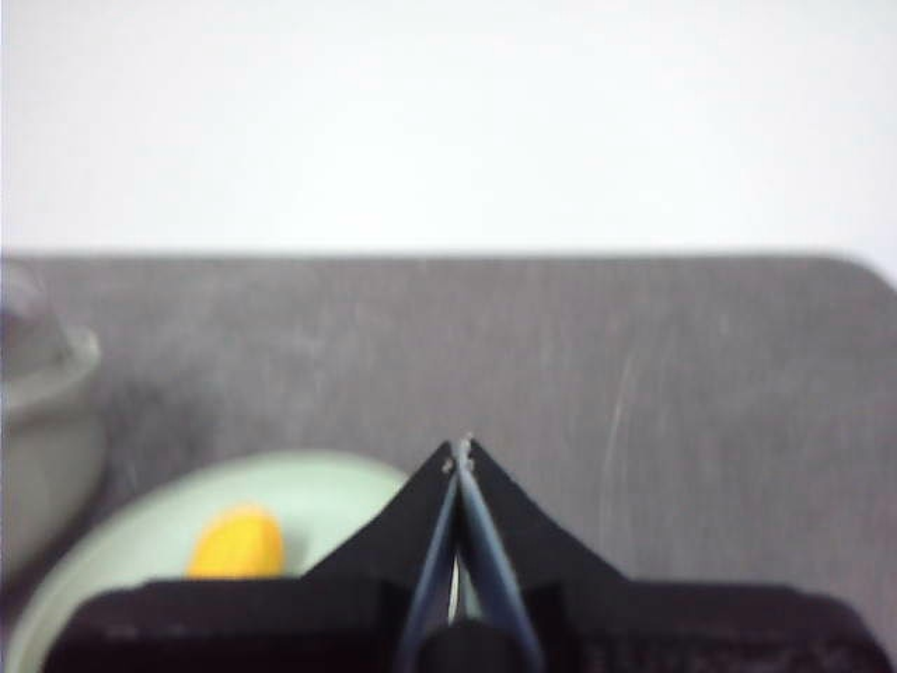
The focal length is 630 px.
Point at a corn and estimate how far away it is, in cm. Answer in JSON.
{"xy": [240, 543], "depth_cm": 31.5}
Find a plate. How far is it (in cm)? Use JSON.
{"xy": [126, 561], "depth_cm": 34.5}
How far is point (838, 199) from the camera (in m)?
0.74
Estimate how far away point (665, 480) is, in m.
0.40
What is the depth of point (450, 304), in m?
0.67
